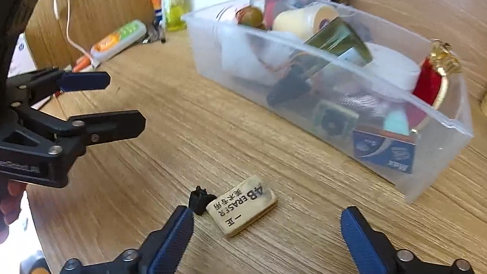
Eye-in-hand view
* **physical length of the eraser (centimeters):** 3.9
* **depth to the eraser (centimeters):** 13.1
